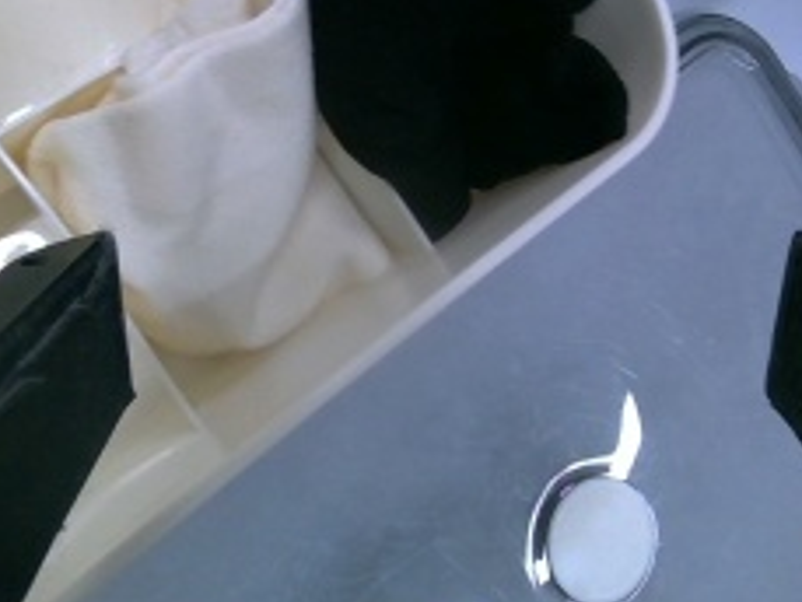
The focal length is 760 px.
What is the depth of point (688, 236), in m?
0.239
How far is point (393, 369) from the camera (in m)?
0.202
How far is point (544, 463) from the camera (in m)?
0.214
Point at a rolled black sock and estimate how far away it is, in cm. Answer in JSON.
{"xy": [453, 12], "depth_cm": 13.3}
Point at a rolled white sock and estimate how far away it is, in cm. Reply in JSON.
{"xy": [208, 204], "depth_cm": 13.7}
